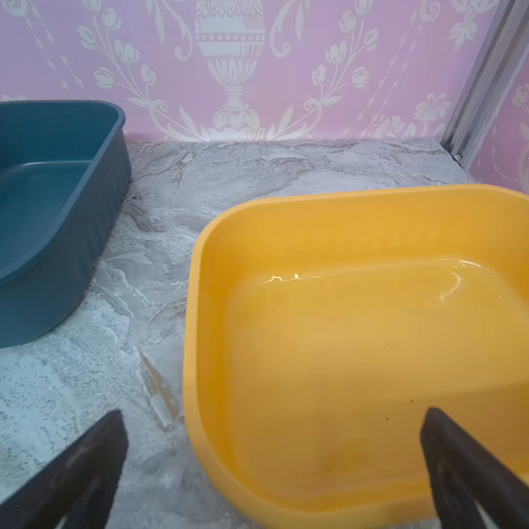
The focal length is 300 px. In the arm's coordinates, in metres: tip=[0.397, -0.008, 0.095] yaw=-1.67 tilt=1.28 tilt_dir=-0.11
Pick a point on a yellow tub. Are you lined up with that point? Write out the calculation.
Yellow tub: at (374, 307)
Going straight down, the gripper lands at: (266, 489)
Error right in the picture: about 0.081 m
Error up in the picture: about 0.105 m
Picture right, in the arm's axes = (cos(yaw), sin(yaw)) = (cos(-1.67), sin(-1.67)) = (-0.099, -0.995)
Picture up, in the arm's axes = (-sin(yaw), cos(yaw)) = (0.995, -0.099)
Move = error right * picture right + error up * picture up = 0.081 * (-0.099, -0.995) + 0.105 * (0.995, -0.099) = (0.096, -0.091) m
Goal = tip + move = (0.397, -0.008) + (0.096, -0.091) = (0.493, -0.099) m
Distance to move = sqrt(0.096^2 + (-0.091)^2) = 0.132 m
Lined up (within 0.02 m)? 0.132 >= 0.02, so no
